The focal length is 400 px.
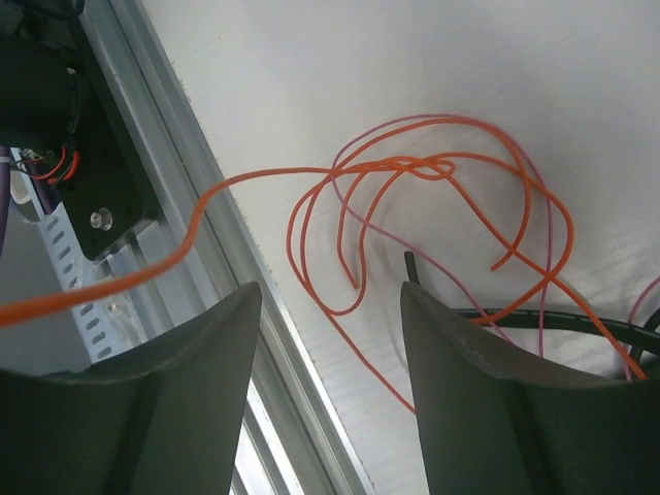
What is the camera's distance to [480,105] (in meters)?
0.155

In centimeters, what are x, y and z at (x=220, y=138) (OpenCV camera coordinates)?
(-5.9, -6.1, 21.3)

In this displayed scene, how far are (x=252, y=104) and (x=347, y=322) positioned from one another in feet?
0.387

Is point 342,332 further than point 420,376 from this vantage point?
Yes

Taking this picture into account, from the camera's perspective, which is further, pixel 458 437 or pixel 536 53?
pixel 536 53

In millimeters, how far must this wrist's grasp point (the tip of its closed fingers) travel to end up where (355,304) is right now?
39

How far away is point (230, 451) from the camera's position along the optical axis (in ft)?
0.360

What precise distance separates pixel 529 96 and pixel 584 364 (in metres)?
0.101

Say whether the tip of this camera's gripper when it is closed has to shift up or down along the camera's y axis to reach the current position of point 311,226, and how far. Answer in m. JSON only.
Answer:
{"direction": "up", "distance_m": 0.030}

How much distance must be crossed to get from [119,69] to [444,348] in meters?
0.248

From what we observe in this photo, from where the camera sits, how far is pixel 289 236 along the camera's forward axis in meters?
0.199

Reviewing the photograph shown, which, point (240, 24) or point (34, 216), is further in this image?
point (34, 216)

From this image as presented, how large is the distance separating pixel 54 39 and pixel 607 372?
346 mm

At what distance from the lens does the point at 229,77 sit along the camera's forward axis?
0.207 m

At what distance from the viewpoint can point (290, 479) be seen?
0.212 m

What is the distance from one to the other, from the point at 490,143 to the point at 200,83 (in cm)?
15.4

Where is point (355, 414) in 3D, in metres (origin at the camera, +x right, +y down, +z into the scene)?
(0.011, 0.077, 0.191)

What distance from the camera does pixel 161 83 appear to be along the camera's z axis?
228 millimetres

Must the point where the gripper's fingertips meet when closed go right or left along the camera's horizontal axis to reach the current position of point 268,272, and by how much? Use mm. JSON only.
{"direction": "left", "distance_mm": 31}

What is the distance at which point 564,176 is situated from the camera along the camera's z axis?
144mm

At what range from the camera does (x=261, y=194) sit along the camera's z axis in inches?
8.04

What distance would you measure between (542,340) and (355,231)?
0.287 feet

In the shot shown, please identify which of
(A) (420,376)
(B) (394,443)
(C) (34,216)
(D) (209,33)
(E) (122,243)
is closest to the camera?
(A) (420,376)

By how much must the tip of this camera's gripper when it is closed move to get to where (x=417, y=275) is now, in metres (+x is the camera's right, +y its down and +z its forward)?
(0.038, -0.008, 0.021)

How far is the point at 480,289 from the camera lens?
6.32 inches

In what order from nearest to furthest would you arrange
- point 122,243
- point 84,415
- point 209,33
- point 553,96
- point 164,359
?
point 84,415 < point 164,359 < point 553,96 < point 209,33 < point 122,243

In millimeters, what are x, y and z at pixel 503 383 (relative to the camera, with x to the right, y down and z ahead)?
(28, 21, 64)
